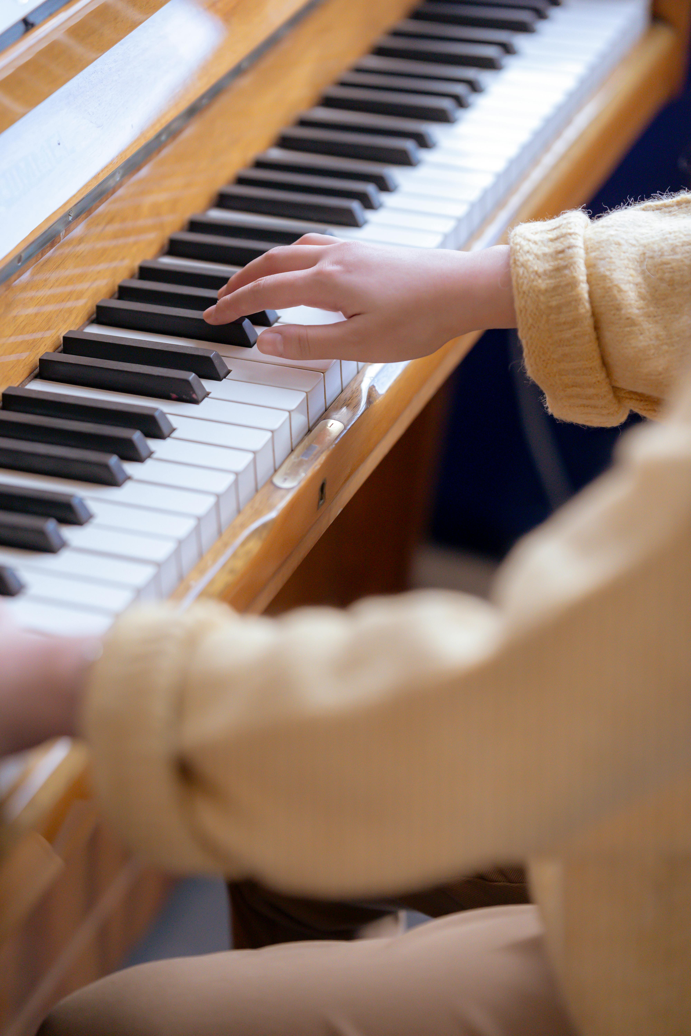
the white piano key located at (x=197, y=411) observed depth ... 32.9 inches
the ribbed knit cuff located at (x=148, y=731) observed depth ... 23.3 inches
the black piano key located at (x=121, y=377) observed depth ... 33.3 inches
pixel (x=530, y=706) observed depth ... 22.5 inches
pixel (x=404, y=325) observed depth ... 33.9 inches
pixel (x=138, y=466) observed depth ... 31.4 inches
